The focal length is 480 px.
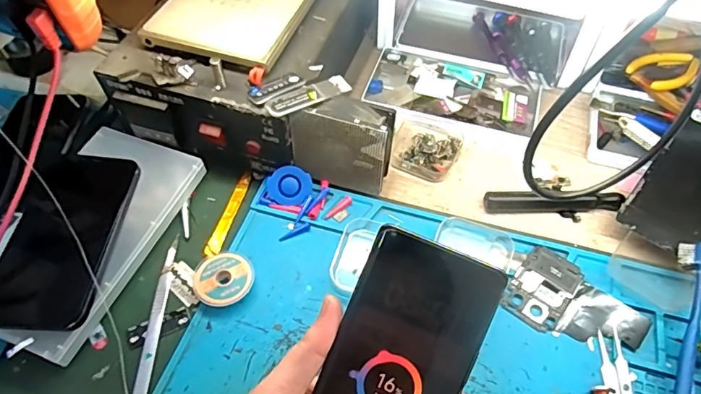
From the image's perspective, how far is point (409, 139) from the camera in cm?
47.9

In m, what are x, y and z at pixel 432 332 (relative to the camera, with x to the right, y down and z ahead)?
(0.045, 0.073, 0.255)

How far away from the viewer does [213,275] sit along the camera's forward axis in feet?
1.235

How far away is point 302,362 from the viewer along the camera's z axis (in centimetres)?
25.5

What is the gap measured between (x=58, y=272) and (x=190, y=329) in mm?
276

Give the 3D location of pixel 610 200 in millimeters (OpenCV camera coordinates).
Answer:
(229, 3, 414)

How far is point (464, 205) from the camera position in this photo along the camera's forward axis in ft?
1.428

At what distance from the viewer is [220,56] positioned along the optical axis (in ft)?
1.255

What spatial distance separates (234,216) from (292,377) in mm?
201

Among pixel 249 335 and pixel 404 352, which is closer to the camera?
pixel 404 352

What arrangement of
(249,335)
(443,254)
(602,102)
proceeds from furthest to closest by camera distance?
(602,102)
(249,335)
(443,254)

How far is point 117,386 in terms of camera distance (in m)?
0.343

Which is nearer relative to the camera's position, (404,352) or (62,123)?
(404,352)

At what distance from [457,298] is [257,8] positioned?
1.012 feet

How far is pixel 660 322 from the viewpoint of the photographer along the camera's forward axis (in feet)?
1.170

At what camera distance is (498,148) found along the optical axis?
467 millimetres

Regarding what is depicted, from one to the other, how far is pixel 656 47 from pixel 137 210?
1.770 ft

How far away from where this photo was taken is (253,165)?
0.437m

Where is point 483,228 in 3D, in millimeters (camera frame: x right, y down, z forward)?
(113, 27, 404)

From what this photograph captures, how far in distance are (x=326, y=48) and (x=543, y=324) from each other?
296 mm

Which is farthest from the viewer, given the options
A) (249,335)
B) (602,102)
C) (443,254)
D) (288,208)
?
(602,102)
